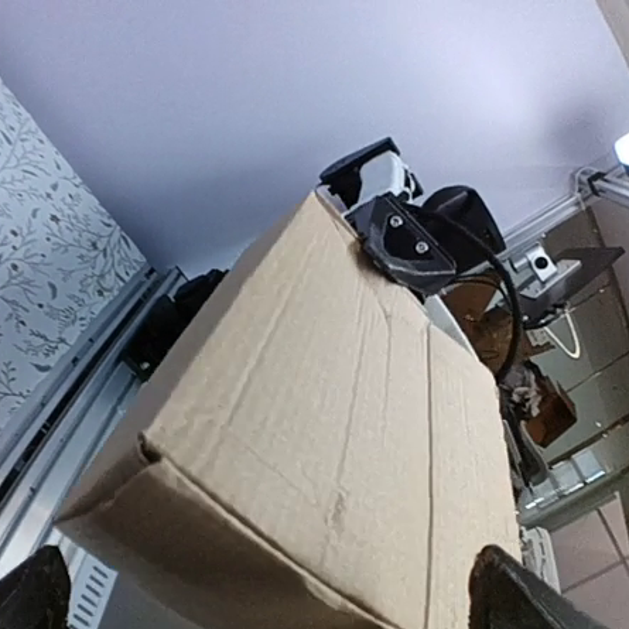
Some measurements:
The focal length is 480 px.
Figure out whether the box near (317, 424) lies left or right of the hand. Answer in JSON.
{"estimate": "right"}
To have my jaws aim straight at the box near (317, 424), which way in my camera view: up or down? Answer in JSON.
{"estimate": "up"}
How far ahead, along the approach direction, is the box near (317, 424) from the gripper fingers? In cm, please. Answer in JSON.
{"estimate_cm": 3.4}
